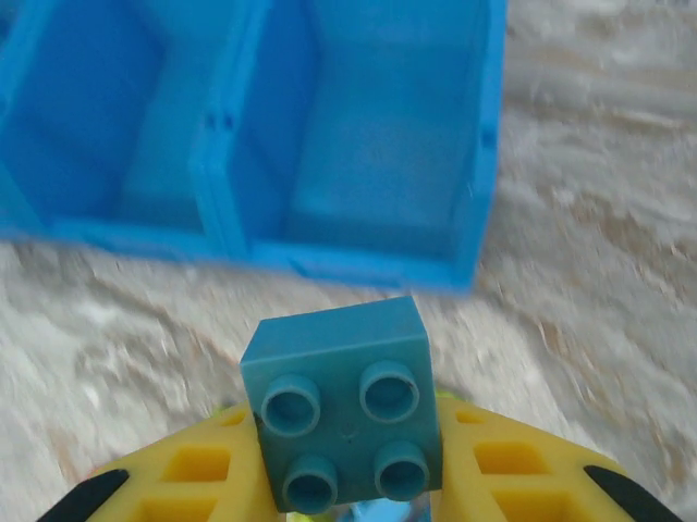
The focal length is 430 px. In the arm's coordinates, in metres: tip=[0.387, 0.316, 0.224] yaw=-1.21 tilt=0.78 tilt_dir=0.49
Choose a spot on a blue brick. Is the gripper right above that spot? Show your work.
Blue brick: at (343, 408)
Where the gripper would land: (354, 422)
Error right in the picture ≈ 0.002 m
Error up in the picture ≈ 0.003 m
Picture right, in the arm's axes = (cos(yaw), sin(yaw)) = (cos(-1.21), sin(-1.21)) = (0.353, -0.936)
Picture up, in the arm's axes = (-sin(yaw), cos(yaw)) = (0.936, 0.353)
Move = error right × picture right + error up × picture up = 0.002 × (0.353, -0.936) + 0.003 × (0.936, 0.353) = (0.004, -0.001) m
New position = tip + move = (0.387, 0.316) + (0.004, -0.001) = (0.391, 0.315) m
Length of the move = √(0.004² + (-0.001)²) = 0.004 m
Lined up (within 0.02 m)? 0.004 < 0.02, so yes
